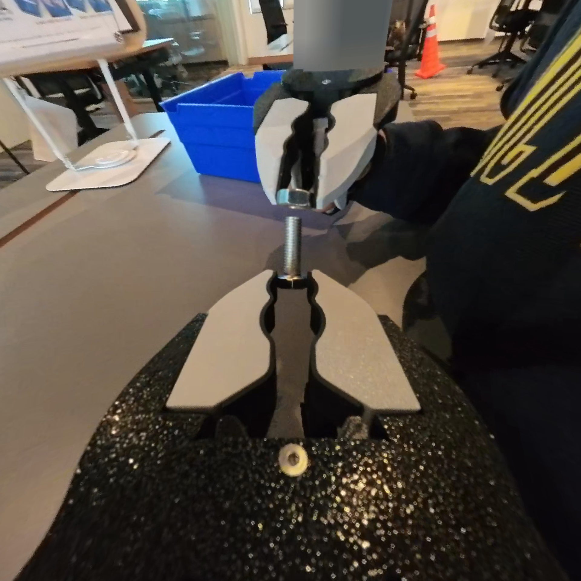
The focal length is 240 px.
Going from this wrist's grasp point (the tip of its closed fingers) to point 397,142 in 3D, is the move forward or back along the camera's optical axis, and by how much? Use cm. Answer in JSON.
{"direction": "forward", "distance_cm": 7.6}

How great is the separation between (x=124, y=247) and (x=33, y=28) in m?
0.351

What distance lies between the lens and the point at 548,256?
11.5 cm

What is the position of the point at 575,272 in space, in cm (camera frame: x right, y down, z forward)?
(12.2, -0.8, 10.5)

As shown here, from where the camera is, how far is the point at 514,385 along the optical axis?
12.3 centimetres

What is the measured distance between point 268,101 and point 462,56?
618.0 centimetres

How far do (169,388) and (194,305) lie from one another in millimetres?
180

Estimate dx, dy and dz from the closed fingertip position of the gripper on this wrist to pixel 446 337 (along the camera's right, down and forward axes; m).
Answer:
(0.124, 0.046, 0.050)

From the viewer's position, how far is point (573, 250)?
10.6 cm

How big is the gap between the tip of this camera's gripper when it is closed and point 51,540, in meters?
0.122

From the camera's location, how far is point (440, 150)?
0.225 metres

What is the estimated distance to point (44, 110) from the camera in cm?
191.1

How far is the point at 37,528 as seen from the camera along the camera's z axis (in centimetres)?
13.9

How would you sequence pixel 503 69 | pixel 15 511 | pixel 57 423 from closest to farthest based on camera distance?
pixel 15 511, pixel 57 423, pixel 503 69

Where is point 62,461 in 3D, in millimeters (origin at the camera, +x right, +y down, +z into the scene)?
(-149, 112, 159)

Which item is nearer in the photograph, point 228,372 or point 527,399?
point 228,372

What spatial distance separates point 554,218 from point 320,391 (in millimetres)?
139

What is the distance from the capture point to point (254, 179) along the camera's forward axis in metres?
0.389

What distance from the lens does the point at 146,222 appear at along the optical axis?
341mm

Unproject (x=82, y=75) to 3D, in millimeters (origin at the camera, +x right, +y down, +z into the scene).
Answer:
(-1769, -1834, 2076)

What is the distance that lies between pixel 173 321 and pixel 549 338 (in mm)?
256

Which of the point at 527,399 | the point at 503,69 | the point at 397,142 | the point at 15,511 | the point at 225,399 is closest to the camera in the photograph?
the point at 225,399

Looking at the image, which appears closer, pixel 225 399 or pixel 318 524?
pixel 318 524

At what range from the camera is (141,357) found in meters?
0.205

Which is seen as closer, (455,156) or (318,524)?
(318,524)

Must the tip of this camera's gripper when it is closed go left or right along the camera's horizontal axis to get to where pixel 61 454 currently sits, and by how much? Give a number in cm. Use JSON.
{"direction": "left", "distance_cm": 15.2}

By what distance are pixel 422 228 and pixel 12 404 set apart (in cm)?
41.3
